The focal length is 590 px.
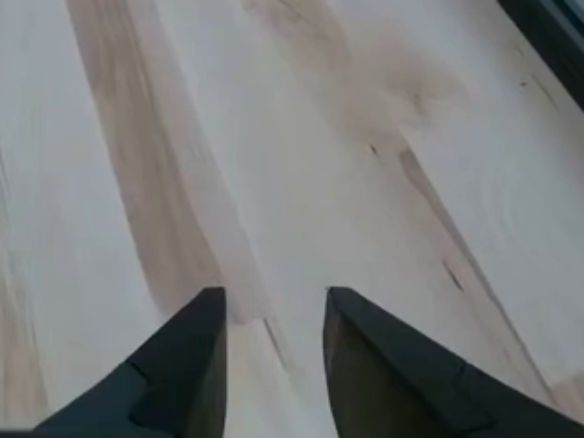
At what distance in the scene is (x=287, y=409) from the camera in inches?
8.30

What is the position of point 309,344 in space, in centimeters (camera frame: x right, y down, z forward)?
(0.6, 4.7, 22.4)

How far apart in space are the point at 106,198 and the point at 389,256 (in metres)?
0.119

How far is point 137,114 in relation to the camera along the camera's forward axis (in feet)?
0.861

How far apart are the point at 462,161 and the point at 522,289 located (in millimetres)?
64

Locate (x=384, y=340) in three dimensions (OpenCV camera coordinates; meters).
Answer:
(0.012, 0.017, 0.084)

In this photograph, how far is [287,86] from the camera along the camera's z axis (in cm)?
28.6

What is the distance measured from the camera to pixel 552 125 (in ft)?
0.992

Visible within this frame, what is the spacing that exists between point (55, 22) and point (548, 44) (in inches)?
9.94

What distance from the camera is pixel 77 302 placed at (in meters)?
0.215

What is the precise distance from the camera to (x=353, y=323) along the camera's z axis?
8.9 cm

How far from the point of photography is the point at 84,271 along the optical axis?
22.1 centimetres

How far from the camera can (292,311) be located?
0.230 meters

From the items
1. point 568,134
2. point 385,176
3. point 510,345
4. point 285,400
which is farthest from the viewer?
point 568,134

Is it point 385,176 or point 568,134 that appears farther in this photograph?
point 568,134

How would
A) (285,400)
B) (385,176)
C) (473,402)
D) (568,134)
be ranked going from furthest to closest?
1. (568,134)
2. (385,176)
3. (285,400)
4. (473,402)

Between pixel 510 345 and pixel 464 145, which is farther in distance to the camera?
pixel 464 145

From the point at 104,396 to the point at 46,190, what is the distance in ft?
0.630

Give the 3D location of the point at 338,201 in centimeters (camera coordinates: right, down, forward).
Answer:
(1.9, -0.7, 25.8)

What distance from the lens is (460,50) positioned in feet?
1.045

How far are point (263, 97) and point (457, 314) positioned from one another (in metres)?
0.129

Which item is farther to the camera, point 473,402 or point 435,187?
point 435,187

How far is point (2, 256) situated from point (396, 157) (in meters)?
0.175
